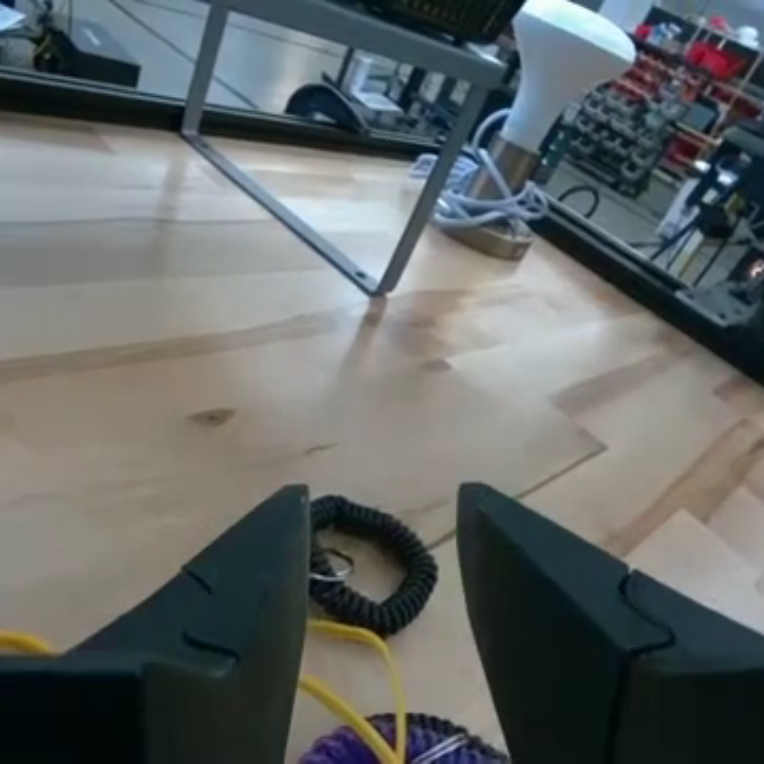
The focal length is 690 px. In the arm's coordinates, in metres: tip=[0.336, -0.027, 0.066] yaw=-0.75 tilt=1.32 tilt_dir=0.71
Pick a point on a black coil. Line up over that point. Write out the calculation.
Black coil: at (372, 563)
Going straight down, the gripper lands at: (224, 759)
Error right in the picture ≈ 0.042 m
Error up in the picture ≈ 0.071 m
Picture right, in the arm's axes = (cos(yaw), sin(yaw)) = (cos(-0.75), sin(-0.75)) = (0.732, -0.682)
Picture up, in the arm's axes = (-sin(yaw), cos(yaw)) = (0.682, 0.732)
Move = error right × picture right + error up × picture up = 0.042 × (0.732, -0.682) + 0.071 × (0.682, 0.732) = (0.079, 0.023) m
Goal = tip + move = (0.336, -0.027) + (0.079, 0.023) = (0.415, -0.004) m
Distance to move = √(0.079² + 0.023²) = 0.082 m
Already lined up (within 0.02 m)? 0.082 ≥ 0.02, so no
